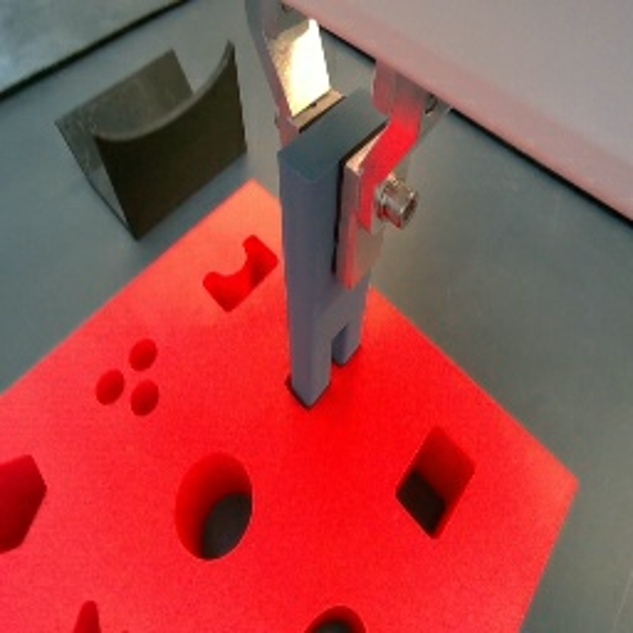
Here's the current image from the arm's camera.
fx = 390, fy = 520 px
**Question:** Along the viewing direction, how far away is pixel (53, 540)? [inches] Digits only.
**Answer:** 6.5

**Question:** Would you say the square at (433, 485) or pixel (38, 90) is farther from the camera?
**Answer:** pixel (38, 90)

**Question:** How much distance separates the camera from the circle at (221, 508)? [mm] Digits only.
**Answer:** 209

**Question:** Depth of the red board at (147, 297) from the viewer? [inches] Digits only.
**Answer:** 8.8

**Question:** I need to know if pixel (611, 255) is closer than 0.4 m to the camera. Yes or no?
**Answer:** Yes.

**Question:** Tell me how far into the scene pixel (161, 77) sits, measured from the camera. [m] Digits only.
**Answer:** 0.363

